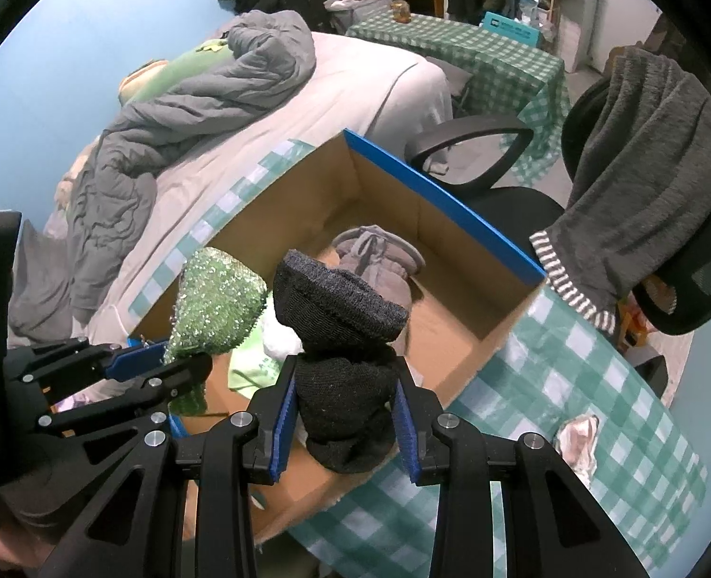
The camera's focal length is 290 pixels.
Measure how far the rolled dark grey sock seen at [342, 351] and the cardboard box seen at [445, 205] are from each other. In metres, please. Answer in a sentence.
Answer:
distance from the rolled dark grey sock seen at [342, 351] to the cardboard box seen at [445, 205] is roughly 0.168 m
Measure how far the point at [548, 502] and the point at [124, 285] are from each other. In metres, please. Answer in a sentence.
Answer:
distance from the point at [548, 502] to the point at [124, 285] is roughly 1.041 m
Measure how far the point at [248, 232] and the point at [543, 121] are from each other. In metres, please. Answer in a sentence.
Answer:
distance from the point at [248, 232] to the point at [543, 121] is roughly 1.342 m
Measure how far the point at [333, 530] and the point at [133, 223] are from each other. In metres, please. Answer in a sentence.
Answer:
distance from the point at [333, 530] to the point at [133, 223] is roughly 1.025 m
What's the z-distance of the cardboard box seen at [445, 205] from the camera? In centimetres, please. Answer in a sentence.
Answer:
In camera coordinates, the cardboard box seen at [445, 205] has a depth of 21.7 cm.
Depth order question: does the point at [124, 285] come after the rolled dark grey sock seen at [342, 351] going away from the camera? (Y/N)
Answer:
Y
